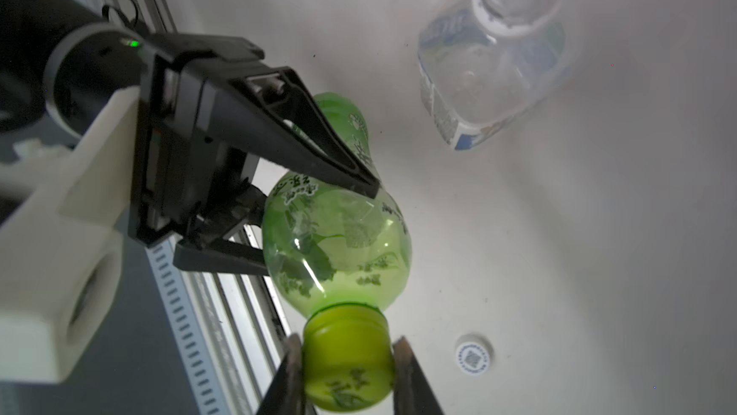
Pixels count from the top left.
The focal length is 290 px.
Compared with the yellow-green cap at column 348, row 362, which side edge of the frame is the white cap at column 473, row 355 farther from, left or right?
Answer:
Left
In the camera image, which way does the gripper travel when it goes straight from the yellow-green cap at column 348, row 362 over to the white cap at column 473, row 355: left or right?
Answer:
Right
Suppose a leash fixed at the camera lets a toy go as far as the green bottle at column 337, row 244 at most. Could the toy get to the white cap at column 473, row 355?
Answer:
No
